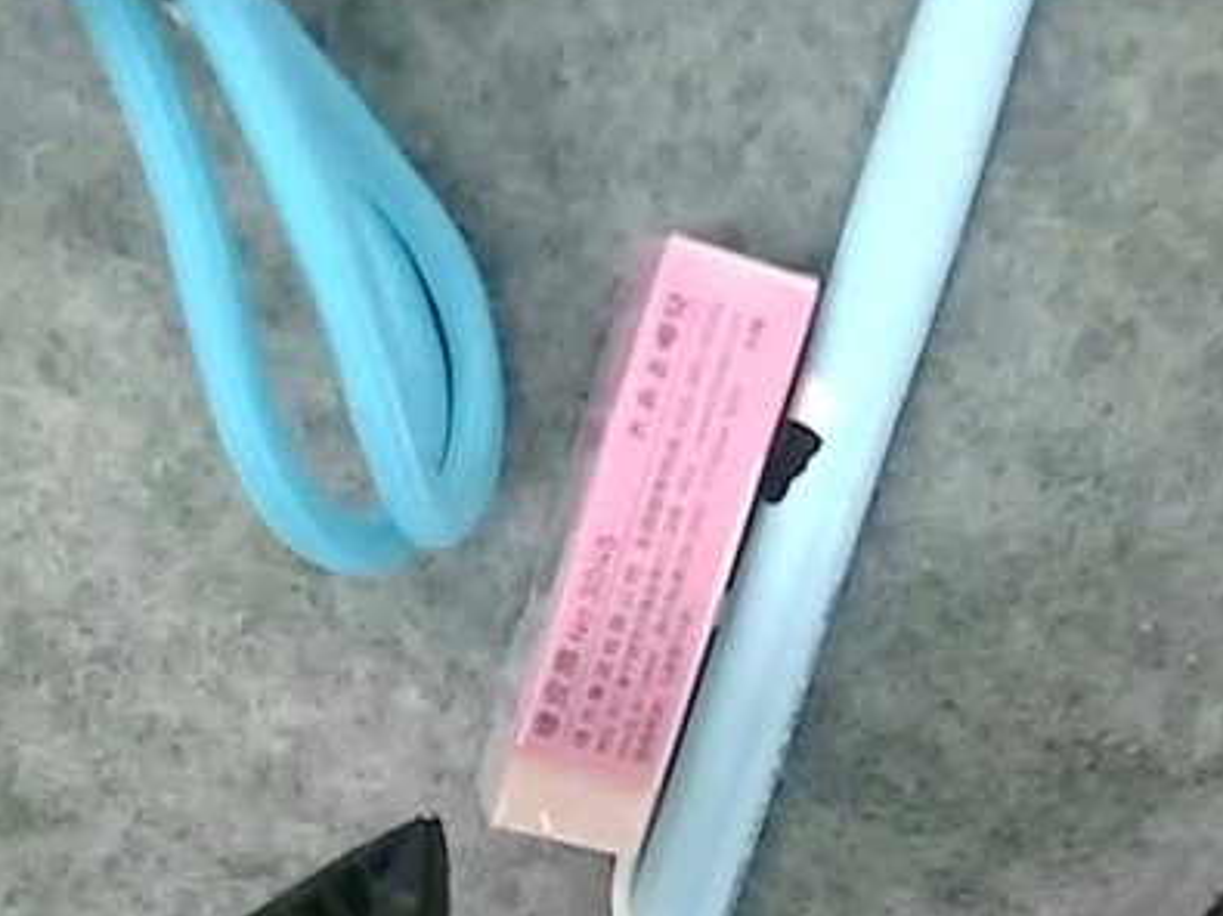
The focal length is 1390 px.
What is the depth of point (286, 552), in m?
0.146
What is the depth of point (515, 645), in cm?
14.9
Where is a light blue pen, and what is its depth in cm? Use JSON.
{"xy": [834, 434], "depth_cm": 13.8}
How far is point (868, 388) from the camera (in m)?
0.138
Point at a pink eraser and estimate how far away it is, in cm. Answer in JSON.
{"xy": [654, 543], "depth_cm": 13.4}
